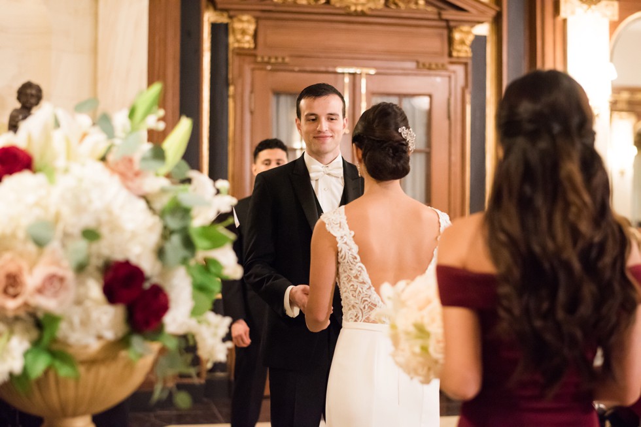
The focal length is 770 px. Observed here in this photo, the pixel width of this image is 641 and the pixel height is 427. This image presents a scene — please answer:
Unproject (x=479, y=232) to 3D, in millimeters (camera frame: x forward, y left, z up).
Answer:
(1561, -324, -38)

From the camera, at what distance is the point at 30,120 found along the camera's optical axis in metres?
1.57

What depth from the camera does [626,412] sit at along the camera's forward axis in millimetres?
3803

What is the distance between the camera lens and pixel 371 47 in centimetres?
695

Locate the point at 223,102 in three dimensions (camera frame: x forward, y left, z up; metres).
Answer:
(6.78, 0.86, 0.98)

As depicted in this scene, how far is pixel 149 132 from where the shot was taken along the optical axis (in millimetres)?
6344

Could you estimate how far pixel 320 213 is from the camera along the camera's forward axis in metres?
3.23

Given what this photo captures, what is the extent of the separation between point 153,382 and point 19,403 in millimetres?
4746

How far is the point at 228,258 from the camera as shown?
5.26ft

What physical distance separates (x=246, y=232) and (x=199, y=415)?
317cm

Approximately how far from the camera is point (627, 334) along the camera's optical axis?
5.12ft

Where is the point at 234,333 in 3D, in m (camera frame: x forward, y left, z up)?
(4.17, 0.47, -0.65)

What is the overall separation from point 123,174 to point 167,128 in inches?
199

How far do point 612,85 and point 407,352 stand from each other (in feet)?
23.6

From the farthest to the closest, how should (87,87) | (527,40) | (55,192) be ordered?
1. (527,40)
2. (87,87)
3. (55,192)

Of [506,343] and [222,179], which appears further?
[222,179]

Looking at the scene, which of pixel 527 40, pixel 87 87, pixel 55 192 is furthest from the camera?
pixel 527 40

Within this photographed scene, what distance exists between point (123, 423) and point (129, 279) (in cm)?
185

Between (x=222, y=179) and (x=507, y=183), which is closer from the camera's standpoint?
(x=507, y=183)

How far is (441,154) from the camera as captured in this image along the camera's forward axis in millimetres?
7090

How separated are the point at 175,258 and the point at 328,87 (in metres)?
2.02

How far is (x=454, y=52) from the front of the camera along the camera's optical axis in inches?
278
